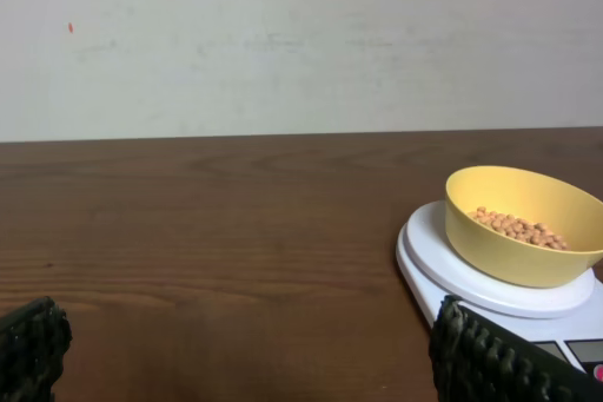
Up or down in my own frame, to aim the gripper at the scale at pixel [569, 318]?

down

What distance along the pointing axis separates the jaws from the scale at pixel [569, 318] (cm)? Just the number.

13.7

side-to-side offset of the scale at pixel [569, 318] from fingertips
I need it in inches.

9.1 to the right

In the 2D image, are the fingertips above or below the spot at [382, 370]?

Above.

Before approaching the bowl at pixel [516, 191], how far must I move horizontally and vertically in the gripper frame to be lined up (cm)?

23.7 to the right; 8.0 down

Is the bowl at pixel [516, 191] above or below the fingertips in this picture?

Above.

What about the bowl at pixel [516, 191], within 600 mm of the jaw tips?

Yes.

